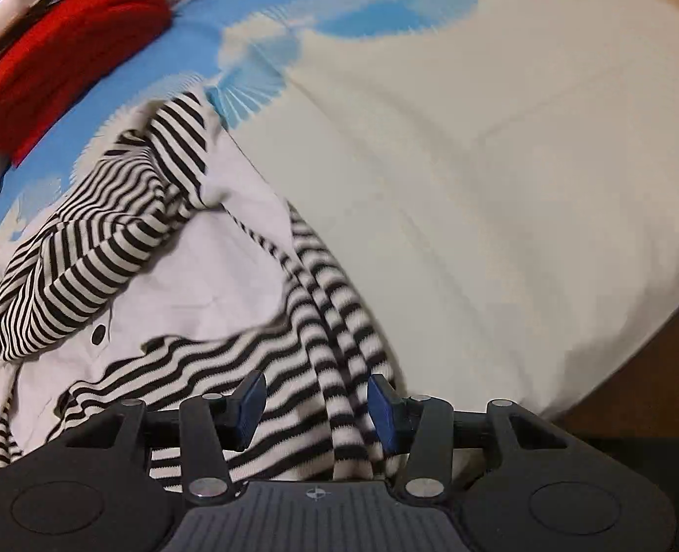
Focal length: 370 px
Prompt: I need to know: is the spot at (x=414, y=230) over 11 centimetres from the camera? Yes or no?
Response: Yes

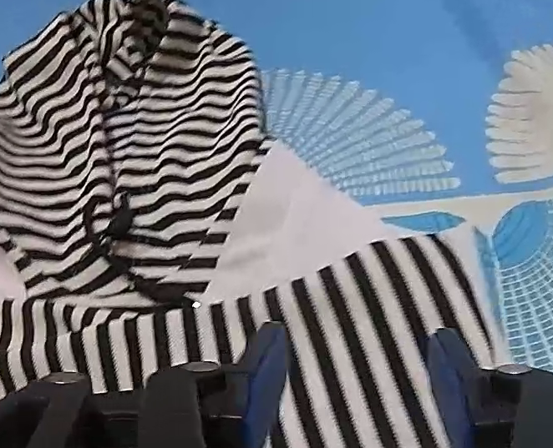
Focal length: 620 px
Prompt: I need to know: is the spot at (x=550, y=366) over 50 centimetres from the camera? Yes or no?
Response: No

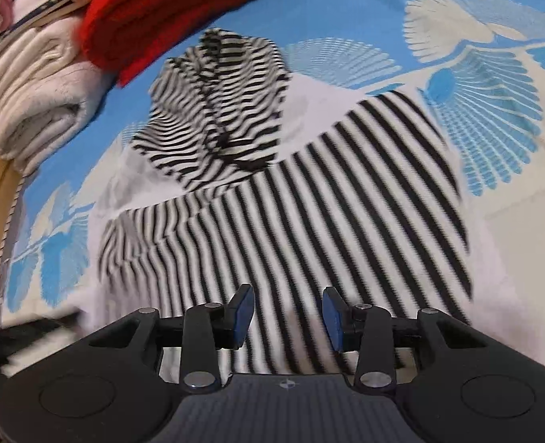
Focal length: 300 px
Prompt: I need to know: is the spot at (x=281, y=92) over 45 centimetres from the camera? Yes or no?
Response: No

